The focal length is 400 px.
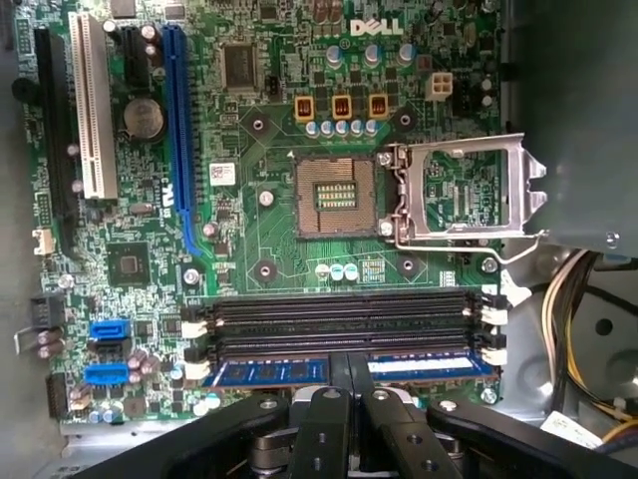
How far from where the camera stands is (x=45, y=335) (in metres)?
0.20

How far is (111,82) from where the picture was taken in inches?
7.66

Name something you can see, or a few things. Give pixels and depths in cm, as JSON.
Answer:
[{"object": "ram", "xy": [419, 367], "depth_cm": 18.5}]

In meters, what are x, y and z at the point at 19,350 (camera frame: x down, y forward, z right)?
(0.053, 0.193, -0.149)

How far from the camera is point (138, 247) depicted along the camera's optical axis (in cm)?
20.6

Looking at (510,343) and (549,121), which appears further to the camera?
(510,343)

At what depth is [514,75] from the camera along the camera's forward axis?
20.4 cm

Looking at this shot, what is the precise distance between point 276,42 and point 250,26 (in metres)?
0.01

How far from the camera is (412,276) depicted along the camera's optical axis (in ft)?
0.69

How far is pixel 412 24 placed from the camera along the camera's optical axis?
7.73 inches

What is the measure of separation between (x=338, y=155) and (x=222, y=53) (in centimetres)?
7.7

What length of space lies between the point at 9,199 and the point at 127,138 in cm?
6.4

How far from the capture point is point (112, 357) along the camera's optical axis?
0.688 ft

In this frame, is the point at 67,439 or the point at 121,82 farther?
the point at 67,439

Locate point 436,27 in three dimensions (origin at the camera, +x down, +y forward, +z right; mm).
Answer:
(-109, 197, 59)

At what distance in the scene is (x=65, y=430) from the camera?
0.22 metres

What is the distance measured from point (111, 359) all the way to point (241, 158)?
0.13 metres

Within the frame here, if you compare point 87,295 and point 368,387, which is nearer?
point 368,387
